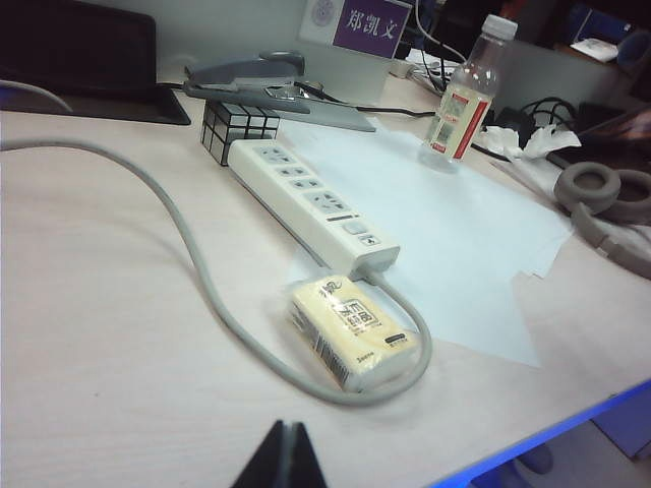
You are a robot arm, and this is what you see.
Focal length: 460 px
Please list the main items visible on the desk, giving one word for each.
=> Stapler, cube, bottle, headphones, tissues, paper, cable
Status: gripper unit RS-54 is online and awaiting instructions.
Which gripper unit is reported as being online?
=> The unit reported as online is RS-54.
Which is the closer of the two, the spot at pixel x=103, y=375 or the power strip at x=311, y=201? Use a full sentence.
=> Between the spot at pixel x=103, y=375 and the power strip at x=311, y=201, the one that comes first in depth is the spot at pixel x=103, y=375.
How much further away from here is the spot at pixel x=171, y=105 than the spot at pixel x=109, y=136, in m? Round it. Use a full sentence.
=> Behind the spot at pixel x=109, y=136, at a greater camera distance, sits the spot at pixel x=171, y=105, by 0.11 metres.
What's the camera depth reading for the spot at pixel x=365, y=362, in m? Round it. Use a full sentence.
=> Looking through the camera, the spot at pixel x=365, y=362 is about 0.28 metres away.
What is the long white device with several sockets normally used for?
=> Powering several electrical devices
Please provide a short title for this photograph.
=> Cluttered Office Desk
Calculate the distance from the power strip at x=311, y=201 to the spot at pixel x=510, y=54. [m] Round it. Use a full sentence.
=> The segment joining the power strip at x=311, y=201 and the spot at pixel x=510, y=54 has a length of 0.72 metres.
